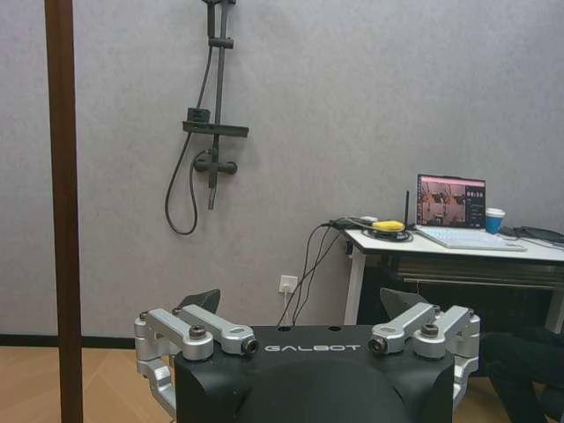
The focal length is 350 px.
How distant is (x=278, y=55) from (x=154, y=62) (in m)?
0.547

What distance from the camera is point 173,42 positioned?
151.4 centimetres

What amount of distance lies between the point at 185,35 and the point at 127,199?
30.75 inches

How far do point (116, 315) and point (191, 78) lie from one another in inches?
47.09

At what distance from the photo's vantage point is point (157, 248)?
167.0 centimetres

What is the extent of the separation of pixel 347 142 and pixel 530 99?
944 mm

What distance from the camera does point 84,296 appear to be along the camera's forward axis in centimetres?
168.0

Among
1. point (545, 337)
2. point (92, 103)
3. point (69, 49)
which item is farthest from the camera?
point (92, 103)

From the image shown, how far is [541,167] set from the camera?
1.779 m

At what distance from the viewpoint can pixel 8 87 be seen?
58.54 inches

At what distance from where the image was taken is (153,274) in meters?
1.692

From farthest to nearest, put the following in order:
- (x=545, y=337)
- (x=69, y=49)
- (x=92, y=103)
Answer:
(x=92, y=103) → (x=545, y=337) → (x=69, y=49)

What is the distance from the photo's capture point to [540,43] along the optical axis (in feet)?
5.453

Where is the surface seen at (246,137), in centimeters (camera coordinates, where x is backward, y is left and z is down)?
(-154.0, 16.6, -35.0)

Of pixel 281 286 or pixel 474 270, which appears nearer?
pixel 474 270

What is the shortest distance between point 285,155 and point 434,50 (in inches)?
33.58

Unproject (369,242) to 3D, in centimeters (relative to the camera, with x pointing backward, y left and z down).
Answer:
(-127.2, -31.4, 9.7)

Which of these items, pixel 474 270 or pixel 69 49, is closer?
pixel 69 49

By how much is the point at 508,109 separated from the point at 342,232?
3.554 feet

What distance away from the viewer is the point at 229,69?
155.6 cm

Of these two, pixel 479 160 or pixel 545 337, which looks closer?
pixel 545 337

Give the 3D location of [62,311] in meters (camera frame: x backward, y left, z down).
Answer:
(-0.853, 0.549, 0.236)

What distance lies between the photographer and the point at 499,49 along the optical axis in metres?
1.650
